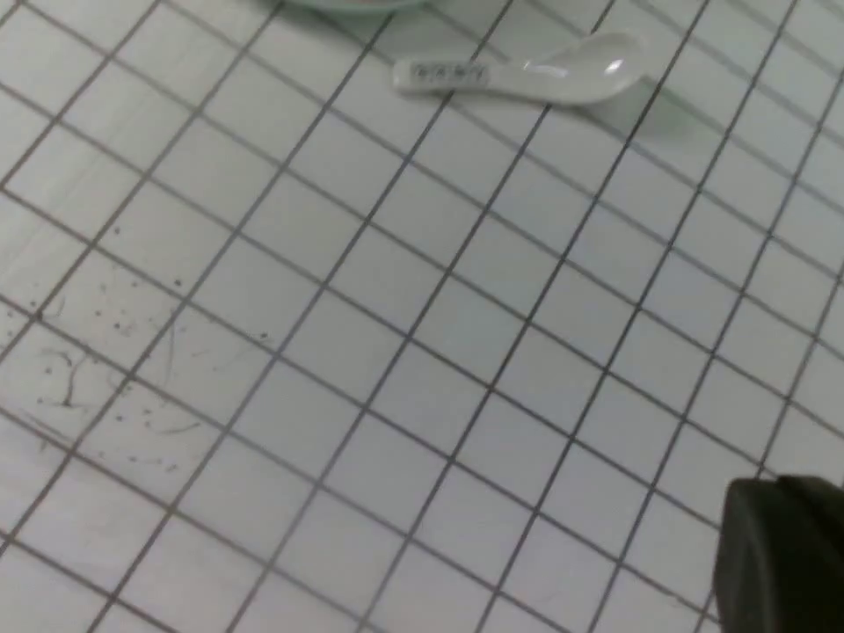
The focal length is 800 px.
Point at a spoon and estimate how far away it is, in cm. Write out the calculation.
Location: (594, 69)
Edge pixels: (415, 93), (643, 61)
Size in the image = √((643 − 415)² + (93 − 61)²) = 230 px
Physical size ≈ 12.2 cm
Depth = focal length × physical size ÷ size in the image = 800 × 12.2 ÷ 230 = 42.4 cm
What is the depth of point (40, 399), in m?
0.342
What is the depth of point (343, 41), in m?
0.415
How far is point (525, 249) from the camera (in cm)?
41.4
